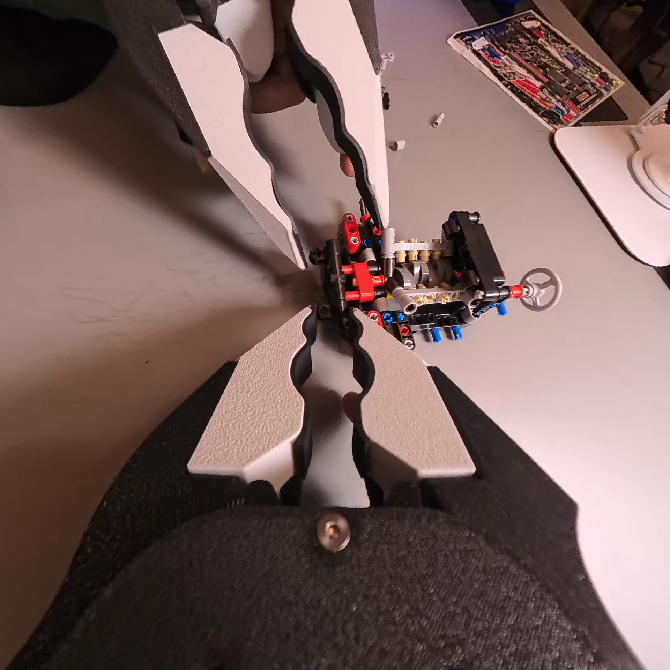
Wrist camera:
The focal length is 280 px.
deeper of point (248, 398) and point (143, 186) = point (143, 186)
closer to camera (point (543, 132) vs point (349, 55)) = point (349, 55)
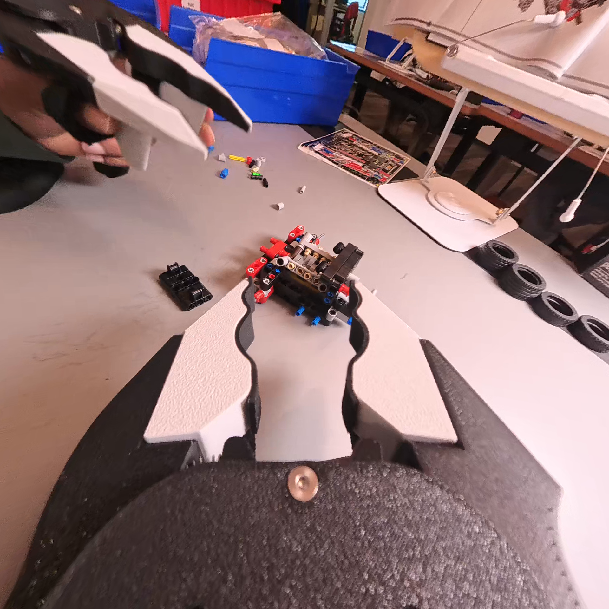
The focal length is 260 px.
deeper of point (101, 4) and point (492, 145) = point (492, 145)
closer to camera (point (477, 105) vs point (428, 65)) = point (428, 65)
